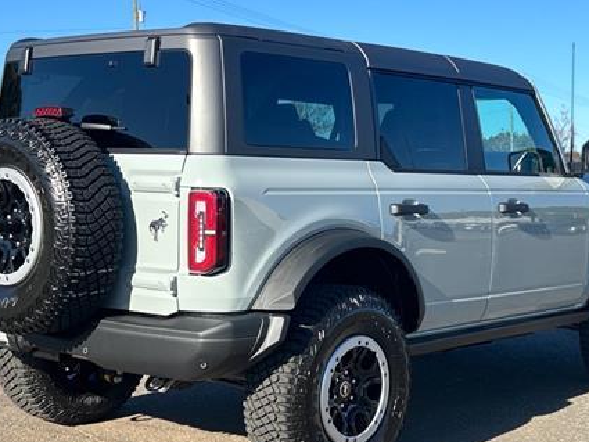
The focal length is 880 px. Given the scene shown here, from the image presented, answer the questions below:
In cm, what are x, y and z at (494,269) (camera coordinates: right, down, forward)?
(115, 28, 507)

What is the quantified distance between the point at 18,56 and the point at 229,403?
248 centimetres

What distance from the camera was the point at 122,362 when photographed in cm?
382

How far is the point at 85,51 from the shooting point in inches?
176

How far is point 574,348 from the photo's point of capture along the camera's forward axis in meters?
7.62

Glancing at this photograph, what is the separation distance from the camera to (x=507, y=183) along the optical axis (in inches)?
208

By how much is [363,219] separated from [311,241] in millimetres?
394

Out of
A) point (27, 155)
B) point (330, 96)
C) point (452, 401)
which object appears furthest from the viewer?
point (452, 401)

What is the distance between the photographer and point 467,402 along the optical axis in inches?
227

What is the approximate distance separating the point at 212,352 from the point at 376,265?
1.17m

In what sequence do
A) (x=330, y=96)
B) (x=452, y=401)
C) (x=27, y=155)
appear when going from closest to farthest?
(x=27, y=155), (x=330, y=96), (x=452, y=401)

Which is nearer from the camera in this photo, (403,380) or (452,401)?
(403,380)

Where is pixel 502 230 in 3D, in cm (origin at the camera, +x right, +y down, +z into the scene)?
(120, 6, 510)

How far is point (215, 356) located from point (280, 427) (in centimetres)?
48

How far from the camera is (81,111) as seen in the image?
4.41 m

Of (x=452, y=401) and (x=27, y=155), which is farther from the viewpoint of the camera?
(x=452, y=401)

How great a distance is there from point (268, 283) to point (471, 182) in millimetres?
1700

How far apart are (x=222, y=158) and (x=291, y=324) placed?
0.81m

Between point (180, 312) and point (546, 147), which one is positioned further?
point (546, 147)

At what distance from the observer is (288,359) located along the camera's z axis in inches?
153

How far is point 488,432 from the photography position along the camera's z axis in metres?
5.06

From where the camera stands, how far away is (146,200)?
382 cm

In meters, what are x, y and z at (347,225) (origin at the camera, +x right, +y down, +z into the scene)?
(0.25, 0.02, 4.17)
